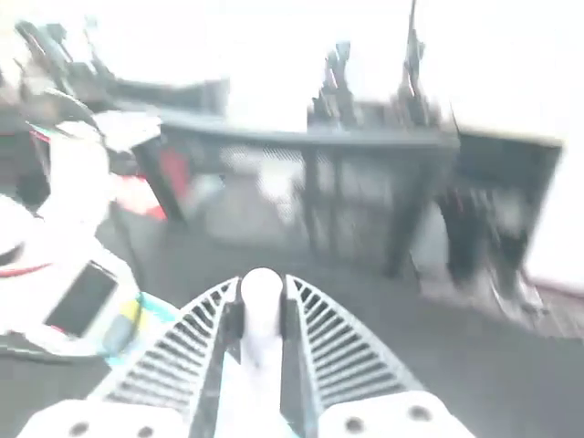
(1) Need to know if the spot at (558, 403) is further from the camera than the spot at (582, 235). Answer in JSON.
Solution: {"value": false}
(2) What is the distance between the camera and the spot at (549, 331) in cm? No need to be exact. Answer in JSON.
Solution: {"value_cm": 44}
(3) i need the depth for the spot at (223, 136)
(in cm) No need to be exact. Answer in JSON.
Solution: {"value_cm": 58}
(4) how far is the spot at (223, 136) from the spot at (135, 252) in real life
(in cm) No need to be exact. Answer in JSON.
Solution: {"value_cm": 21}
